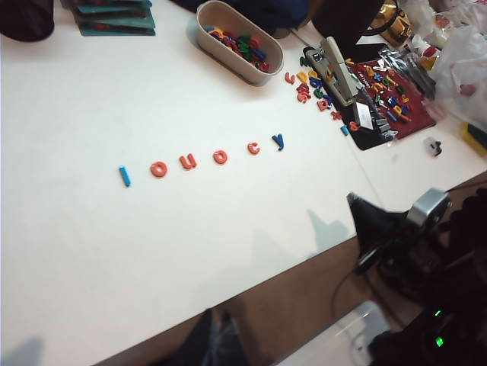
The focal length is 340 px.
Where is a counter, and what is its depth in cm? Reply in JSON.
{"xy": [115, 260], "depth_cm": 45.1}
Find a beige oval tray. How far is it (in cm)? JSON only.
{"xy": [229, 57], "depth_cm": 66.5}
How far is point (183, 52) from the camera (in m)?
0.654
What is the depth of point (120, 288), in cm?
44.0
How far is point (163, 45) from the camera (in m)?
0.641
